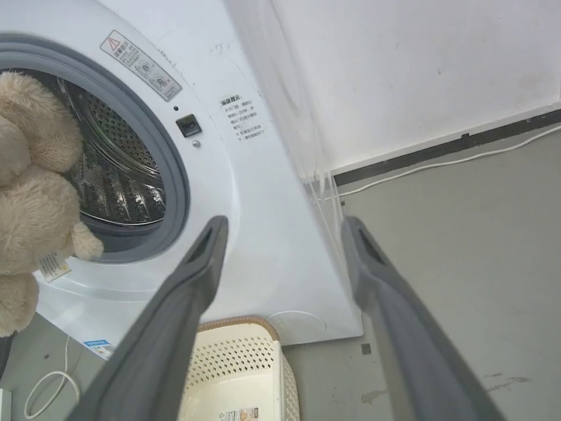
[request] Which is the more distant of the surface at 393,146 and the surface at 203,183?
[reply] surface at 393,146
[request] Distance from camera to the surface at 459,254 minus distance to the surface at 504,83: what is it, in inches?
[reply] -4.8
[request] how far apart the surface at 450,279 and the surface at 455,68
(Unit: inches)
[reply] 20.9
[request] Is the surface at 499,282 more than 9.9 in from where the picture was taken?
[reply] yes
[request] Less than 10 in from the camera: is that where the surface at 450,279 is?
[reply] no
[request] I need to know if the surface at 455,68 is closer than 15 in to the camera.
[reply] no
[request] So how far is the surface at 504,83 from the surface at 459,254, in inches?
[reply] 19.2
